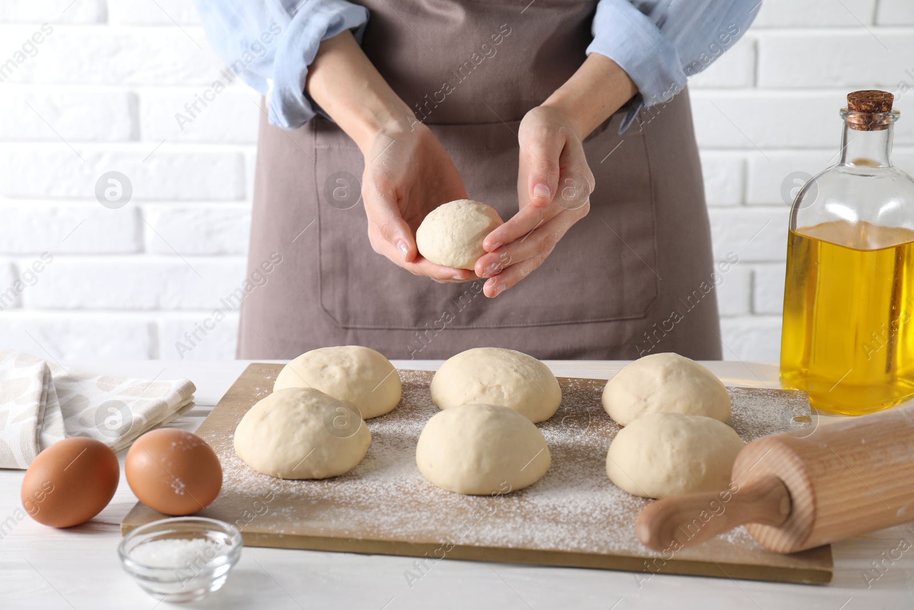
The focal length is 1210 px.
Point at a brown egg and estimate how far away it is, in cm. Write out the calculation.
Pixel: (71, 482)
Endpoints: (25, 511), (113, 453)
Apparent size = √((113 − 25)² + (511 − 453)²) = 105 px
Real size ≈ 6.0 cm
Distance = focal length × real size / apparent size = 1210 × 6.0 / 105 = 69.1 cm
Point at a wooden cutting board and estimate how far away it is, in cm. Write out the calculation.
Pixel: (488, 522)
Endpoints: (137, 506), (828, 550)
Apparent size = √((828 − 137)² + (550 − 506)²) = 692 px
Real size ≈ 40.7 cm
Distance = focal length × real size / apparent size = 1210 × 40.7 / 692 = 71.2 cm
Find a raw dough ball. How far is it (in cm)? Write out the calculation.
Pixel: (672, 454)
Endpoints: (606, 462), (741, 447)
Apparent size = √((741 − 606)² + (462 − 447)²) = 136 px
Real size ≈ 8.1 cm
Distance = focal length × real size / apparent size = 1210 × 8.1 / 136 = 72.1 cm
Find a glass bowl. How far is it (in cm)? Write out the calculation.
Pixel: (181, 556)
Endpoints: (121, 562), (240, 550)
Apparent size = √((240 − 121)² + (562 − 550)²) = 120 px
Real size ≈ 6.3 cm
Distance = focal length × real size / apparent size = 1210 × 6.3 / 120 = 63.5 cm
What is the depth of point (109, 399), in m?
0.823
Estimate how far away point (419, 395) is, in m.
0.868
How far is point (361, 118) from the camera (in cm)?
91.8
